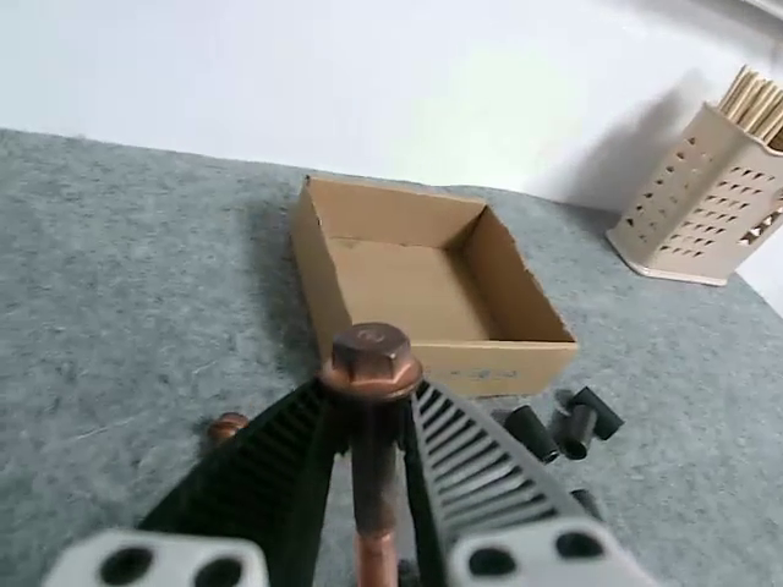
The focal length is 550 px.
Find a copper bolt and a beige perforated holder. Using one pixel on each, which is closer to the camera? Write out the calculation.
Copper bolt: pixel (371, 355), depth ≈ 11.3 cm
Beige perforated holder: pixel (722, 182), depth ≈ 48.9 cm
Compare the depths: 11.3 < 48.9
Closer to the camera: copper bolt
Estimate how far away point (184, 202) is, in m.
0.389
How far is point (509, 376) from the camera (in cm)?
34.1
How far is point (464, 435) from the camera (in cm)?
10.1
